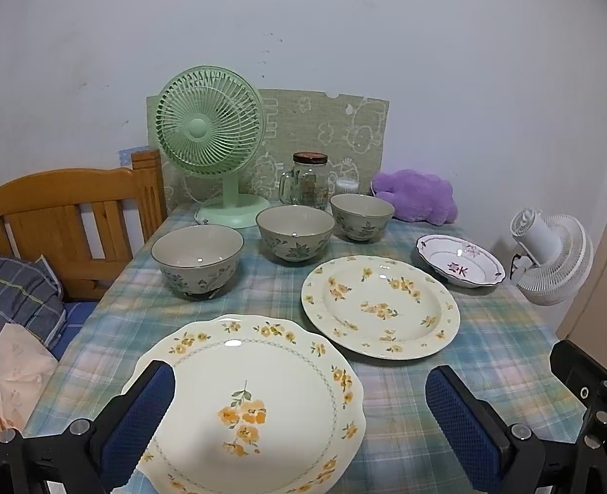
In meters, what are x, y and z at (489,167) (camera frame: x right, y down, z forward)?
(0.529, -0.240, 0.722)

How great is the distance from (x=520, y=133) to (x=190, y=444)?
39.39 inches

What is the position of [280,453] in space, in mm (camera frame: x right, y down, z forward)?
(-18, 165, 202)

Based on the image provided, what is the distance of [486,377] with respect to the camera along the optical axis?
28.4cm

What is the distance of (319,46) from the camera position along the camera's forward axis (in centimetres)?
58.6

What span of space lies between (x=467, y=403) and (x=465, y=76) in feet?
2.663

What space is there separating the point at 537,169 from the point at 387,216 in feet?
2.135

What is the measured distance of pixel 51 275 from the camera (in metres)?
0.737

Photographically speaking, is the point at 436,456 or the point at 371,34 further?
the point at 371,34

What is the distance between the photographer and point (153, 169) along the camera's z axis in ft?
2.166

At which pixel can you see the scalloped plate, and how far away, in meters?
[247,415], 0.236 meters

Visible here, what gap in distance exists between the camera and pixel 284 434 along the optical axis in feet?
0.719

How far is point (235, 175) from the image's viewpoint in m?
0.618

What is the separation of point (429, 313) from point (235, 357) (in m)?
0.249

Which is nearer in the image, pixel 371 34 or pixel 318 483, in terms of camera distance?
pixel 318 483

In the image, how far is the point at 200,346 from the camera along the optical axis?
29.0 centimetres

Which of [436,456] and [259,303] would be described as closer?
[436,456]

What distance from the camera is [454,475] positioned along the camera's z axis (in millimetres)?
183
